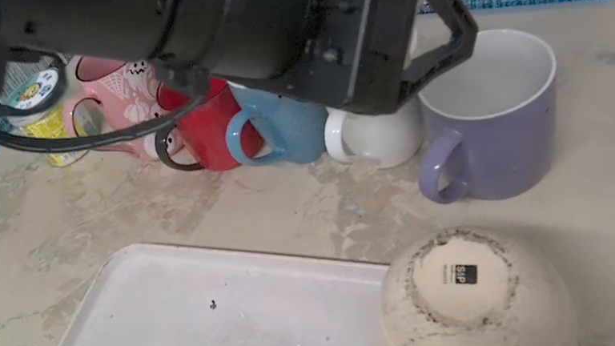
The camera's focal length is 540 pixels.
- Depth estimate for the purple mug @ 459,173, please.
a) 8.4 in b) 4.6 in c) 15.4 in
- c
